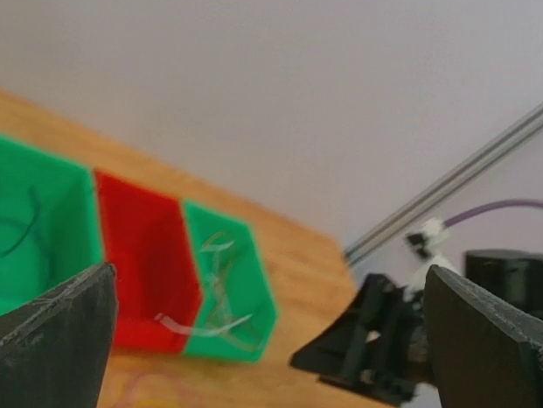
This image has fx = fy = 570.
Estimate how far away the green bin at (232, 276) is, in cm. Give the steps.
Physical size ≈ 18.5 cm
Edge pixels: (229, 217), (231, 359)
Apparent size = √((231 − 229)² + (359 − 217)²) = 142 px
Depth = focal length × physical size ÷ apparent size = 570 × 18.5 ÷ 142 = 74.3 cm
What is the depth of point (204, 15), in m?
0.692
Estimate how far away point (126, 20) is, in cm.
67.4
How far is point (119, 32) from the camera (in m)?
0.683
